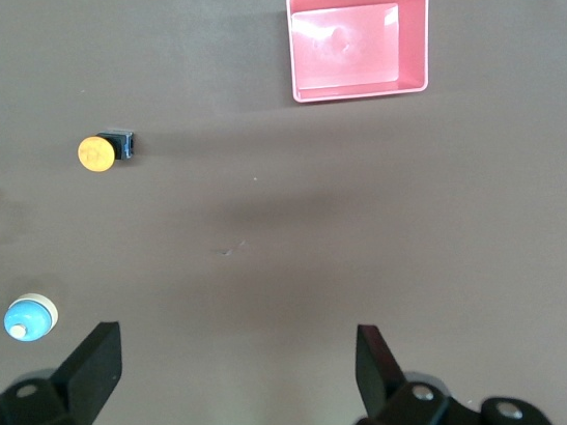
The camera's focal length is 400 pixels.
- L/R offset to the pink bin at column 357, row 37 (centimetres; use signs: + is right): +12.0
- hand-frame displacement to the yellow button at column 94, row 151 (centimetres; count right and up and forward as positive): [-17.4, +6.9, +27.8]
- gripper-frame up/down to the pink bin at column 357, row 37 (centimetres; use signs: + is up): +20.3
